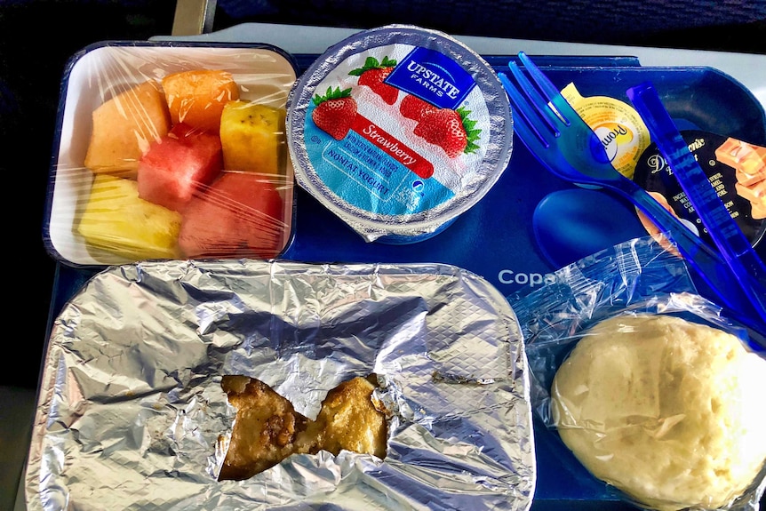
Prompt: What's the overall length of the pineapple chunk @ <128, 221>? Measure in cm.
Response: 3.8 cm

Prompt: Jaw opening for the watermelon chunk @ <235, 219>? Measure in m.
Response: 0.041 m

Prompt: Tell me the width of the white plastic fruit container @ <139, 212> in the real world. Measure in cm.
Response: 9.3 cm

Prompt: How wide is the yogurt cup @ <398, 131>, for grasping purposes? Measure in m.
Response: 0.083 m

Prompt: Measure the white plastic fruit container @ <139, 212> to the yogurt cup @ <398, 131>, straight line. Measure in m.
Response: 0.102 m

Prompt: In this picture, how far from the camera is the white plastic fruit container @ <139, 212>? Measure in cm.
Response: 32.9 cm

